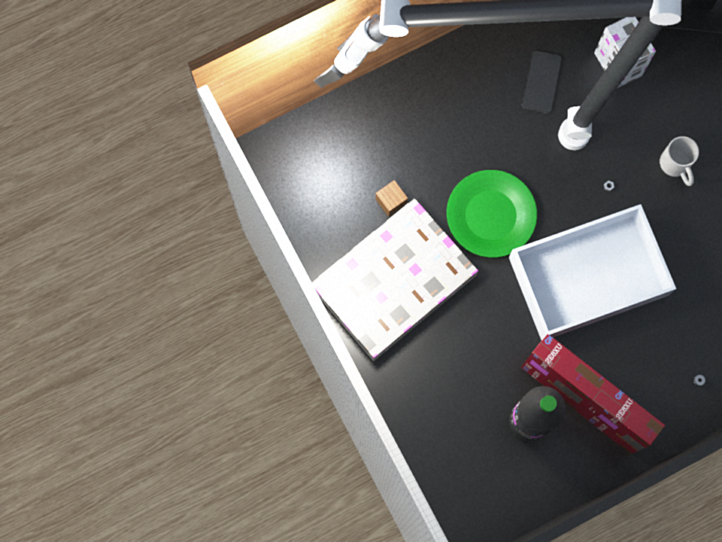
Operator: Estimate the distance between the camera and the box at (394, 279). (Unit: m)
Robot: 3.02 m.
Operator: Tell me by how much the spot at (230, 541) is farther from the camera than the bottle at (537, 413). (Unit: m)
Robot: 0.99 m.
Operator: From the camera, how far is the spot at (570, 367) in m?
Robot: 2.83 m.
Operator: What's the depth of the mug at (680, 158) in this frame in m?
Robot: 3.13 m.
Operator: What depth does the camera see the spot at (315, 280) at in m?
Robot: 3.02 m.
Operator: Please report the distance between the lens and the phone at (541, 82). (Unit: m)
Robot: 3.16 m.
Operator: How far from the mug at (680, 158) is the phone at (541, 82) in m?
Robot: 0.36 m.
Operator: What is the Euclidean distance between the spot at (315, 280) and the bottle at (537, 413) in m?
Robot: 0.59 m.
